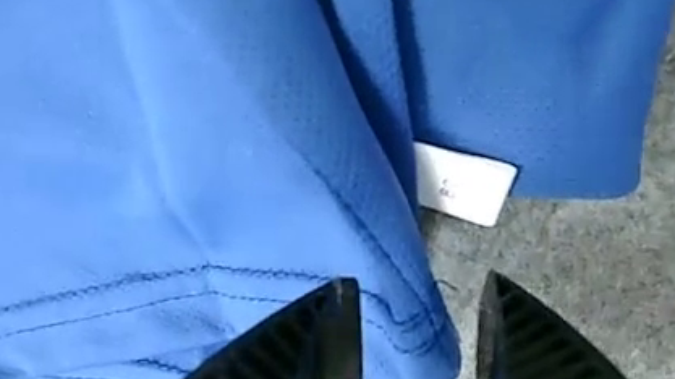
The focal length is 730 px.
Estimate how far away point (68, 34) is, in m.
0.148
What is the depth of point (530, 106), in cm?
13.3
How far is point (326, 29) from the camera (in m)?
0.125
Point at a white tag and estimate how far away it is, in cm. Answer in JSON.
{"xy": [465, 185], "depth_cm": 13.8}
